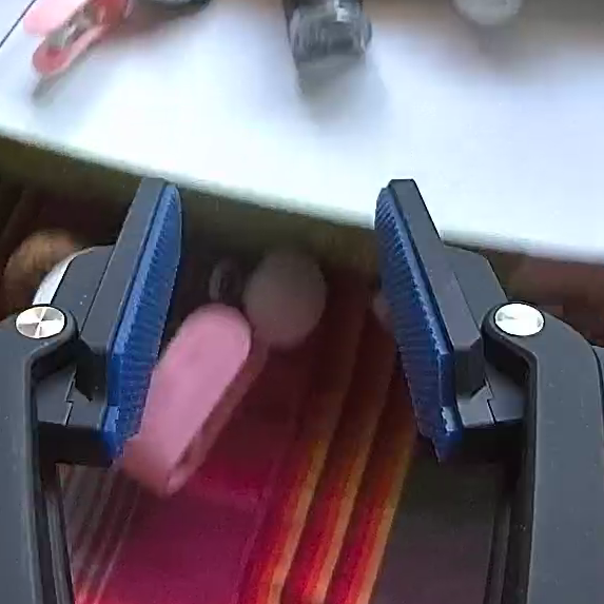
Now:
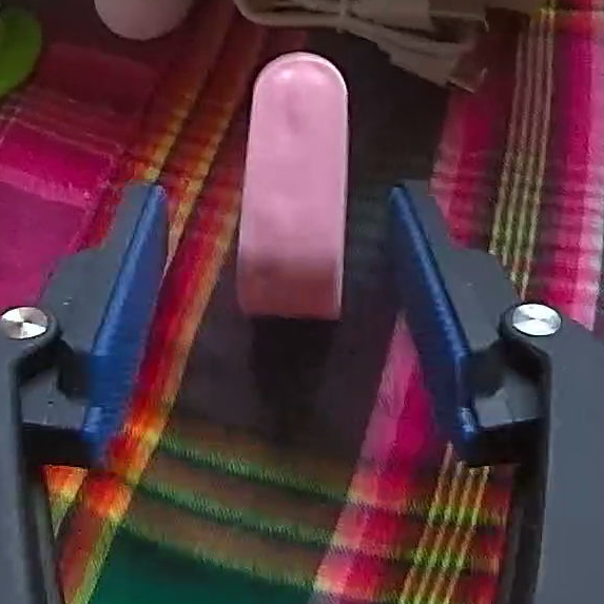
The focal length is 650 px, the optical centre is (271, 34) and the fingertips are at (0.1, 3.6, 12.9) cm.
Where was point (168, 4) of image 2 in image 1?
[302, 312]
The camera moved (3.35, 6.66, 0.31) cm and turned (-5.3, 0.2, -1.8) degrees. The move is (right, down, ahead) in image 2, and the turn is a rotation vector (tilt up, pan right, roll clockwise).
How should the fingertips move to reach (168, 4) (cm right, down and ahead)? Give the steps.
Match in image 1: (302, 312)
Lens distortion: too large to triangulate
Depth: about 15.6 cm
Right of the camera = (x - centre x) * depth / focal length = (168 - 271) * 15.6 / 650 = -2.5 cm
Down from the camera = (y - centre y) * depth / focal length = (4 - 34) * 15.6 / 650 = -0.7 cm
From the fingertips = (right, down, depth) - fingertips = (-2.5, -0.7, 15.6) - (0.1, 3.6, 12.9) = (-2.6, -4.3, 2.7) cm
Would the fingertips close on that exact spot? no
